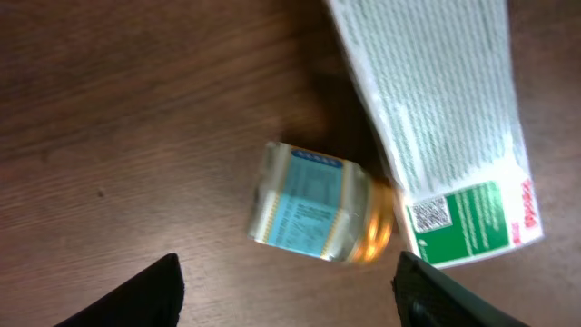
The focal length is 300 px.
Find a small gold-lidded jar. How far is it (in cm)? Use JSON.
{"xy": [323, 208], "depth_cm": 10.3}
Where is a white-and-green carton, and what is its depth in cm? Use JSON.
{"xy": [427, 45], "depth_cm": 9.3}
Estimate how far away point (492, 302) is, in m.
0.17
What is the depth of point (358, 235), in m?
0.11
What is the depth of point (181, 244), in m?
0.16
